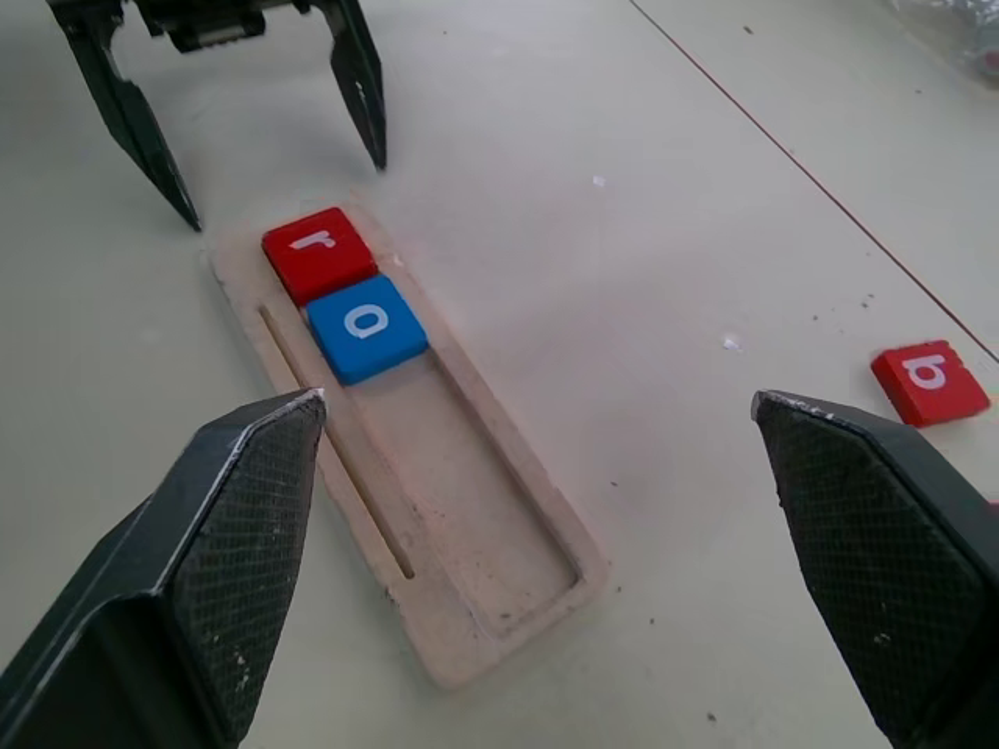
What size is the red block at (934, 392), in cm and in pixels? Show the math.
Actual size ~ 2.9 cm
Endpoints: (907, 347), (951, 418)
Apparent size = sqrt((951 - 907)**2 + (418 - 347)**2) = 84 px
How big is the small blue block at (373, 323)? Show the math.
Actual size ~ 3.3 cm
Endpoints: (322, 349), (408, 306)
Apparent size = sqrt((408 - 322)**2 + (349 - 306)**2) = 96 px
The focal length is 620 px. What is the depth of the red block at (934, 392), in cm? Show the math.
Depth = focal length * actual size / apparent size = 620 * 2.9 / 84 = 21.4 cm
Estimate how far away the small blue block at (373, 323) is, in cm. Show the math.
Depth = focal length * actual size / apparent size = 620 * 3.3 / 96 = 21.3 cm
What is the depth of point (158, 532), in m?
0.06
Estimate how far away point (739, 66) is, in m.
0.32
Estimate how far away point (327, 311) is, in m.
0.21
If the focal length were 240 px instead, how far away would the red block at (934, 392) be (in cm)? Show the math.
Depth = focal length * actual size / apparent size = 240 * 2.9 / 84 = 8.3 cm
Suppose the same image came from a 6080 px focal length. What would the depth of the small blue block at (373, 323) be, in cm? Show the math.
Depth = focal length * actual size / apparent size = 6080 * 3.3 / 96 = 209.0 cm
